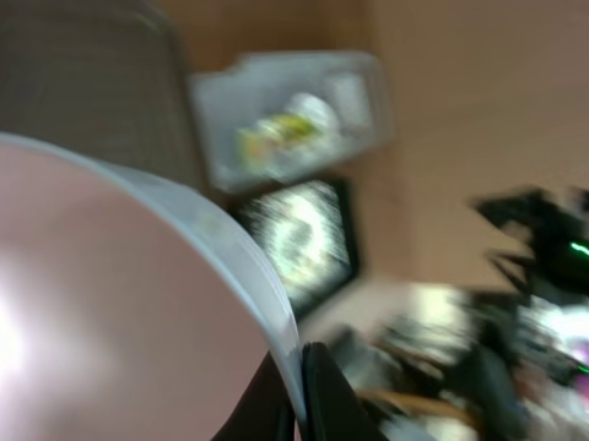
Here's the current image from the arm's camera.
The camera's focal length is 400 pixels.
Ranking point (x=457, y=177) and point (x=79, y=332) by depth, the farther comes out as point (x=457, y=177).
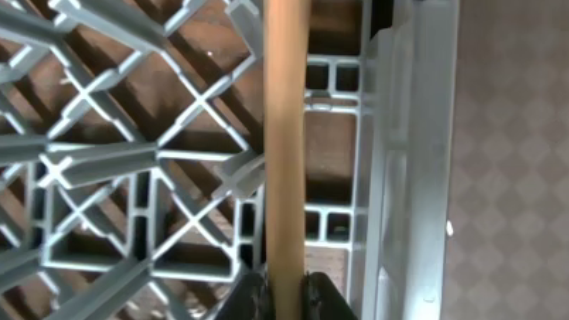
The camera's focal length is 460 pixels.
Ranking point (x=531, y=268) and point (x=81, y=310) by depth, the farther comes out as point (x=531, y=268).
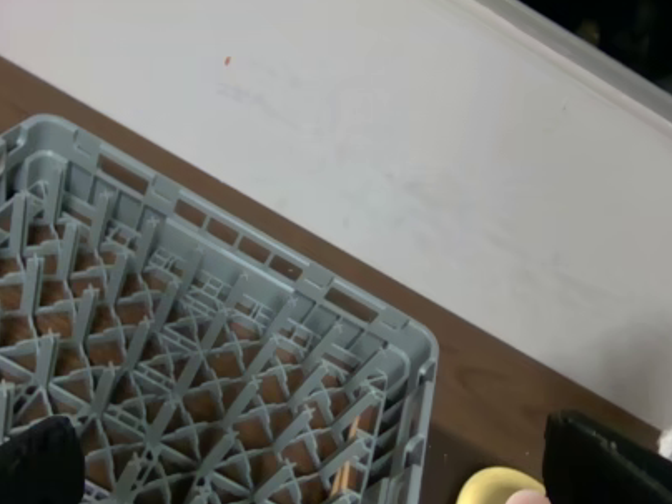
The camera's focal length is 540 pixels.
Ranking point (x=316, y=363) and point (x=474, y=400) by depth, the farther comes out as point (x=474, y=400).
